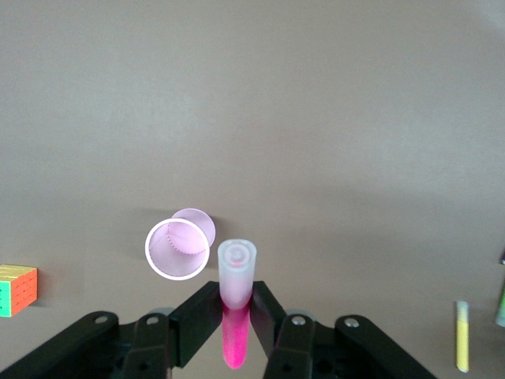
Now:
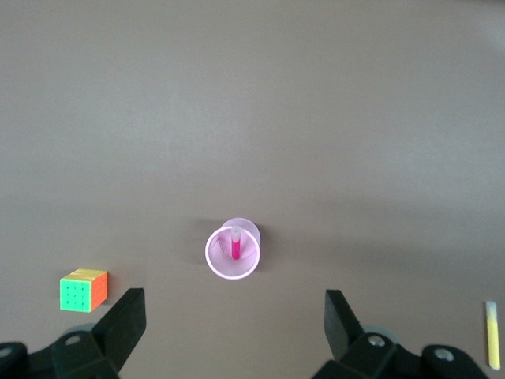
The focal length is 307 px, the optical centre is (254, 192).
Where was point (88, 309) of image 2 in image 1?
[9, 314]
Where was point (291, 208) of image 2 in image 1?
[250, 198]
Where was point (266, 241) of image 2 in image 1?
[221, 234]
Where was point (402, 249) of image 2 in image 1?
[371, 245]
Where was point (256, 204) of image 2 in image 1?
[211, 192]
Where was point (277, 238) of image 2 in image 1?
[234, 231]
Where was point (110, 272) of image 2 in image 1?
[40, 269]
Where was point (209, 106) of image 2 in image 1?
[156, 77]
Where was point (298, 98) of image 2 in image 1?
[260, 71]
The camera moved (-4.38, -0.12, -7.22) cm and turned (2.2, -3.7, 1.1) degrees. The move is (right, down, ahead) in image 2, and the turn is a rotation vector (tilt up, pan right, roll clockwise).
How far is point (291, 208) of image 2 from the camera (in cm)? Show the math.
In image 1: (250, 198)
Lens distortion: small
With the camera's turn undone = (250, 198) rotated by (-2.2, 3.7, -1.1) degrees = (270, 210)
Disparity in x = 270 − 291 = -21 px
Pixels from centre = 270 − 254 = 16 px
Depth = (focal length × move right − pixels from centre × move ahead) ÷ disparity = (307 × (-4.38) − 16 × (-7.22)) ÷ (-21) = (-1344.66 − (-115.52)) ÷ (-21) = -1229.14 ÷ (-21) = 58.5 cm
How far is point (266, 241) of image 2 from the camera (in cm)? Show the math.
In image 1: (221, 234)
Lens distortion: small
With the camera's turn undone = (221, 234) rotated by (-2.2, 3.7, -1.1) degrees = (242, 246)
Disparity in x = 242 − 266 = -24 px
Pixels from centre = 242 − 254 = -12 px
Depth = (focal length × move right − pixels from centre × move ahead) ÷ disparity = (307 × (-4.38) − (-12) × (-7.22)) ÷ (-24) = (-1344.66 − 86.64) ÷ (-24) = -1431.3 ÷ (-24) = 59.6 cm
